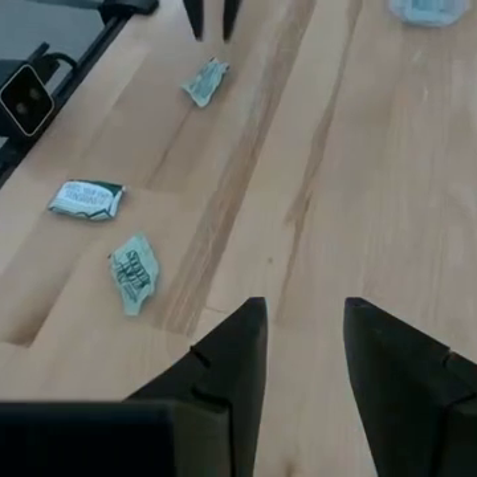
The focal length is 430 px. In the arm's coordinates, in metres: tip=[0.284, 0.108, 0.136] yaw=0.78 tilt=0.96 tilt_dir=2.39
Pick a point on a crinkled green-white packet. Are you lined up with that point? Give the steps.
Crinkled green-white packet: pixel (88, 199)
Where the gripper would land if lowered vertically: (295, 429)
Gap right in the image: about -0.142 m
Gap up in the image: about 0.152 m
Image right, in the arm's axes = (cos(yaw), sin(yaw)) = (cos(0.78), sin(0.78)) = (0.711, 0.703)
Image up, in the arm's axes = (-sin(yaw), cos(yaw)) = (-0.703, 0.711)
Move = gap right * image right + gap up * image up = -0.142 * (0.711, 0.703) + 0.152 * (-0.703, 0.711) = (-0.208, 0.008) m
Goal = tip + move = (0.284, 0.108) + (-0.208, 0.008) = (0.076, 0.116) m
Distance to move = sqrt((-0.208)^2 + 0.008^2) = 0.208 m
Lined up (within 0.02 m)? 0.208 >= 0.02, so no
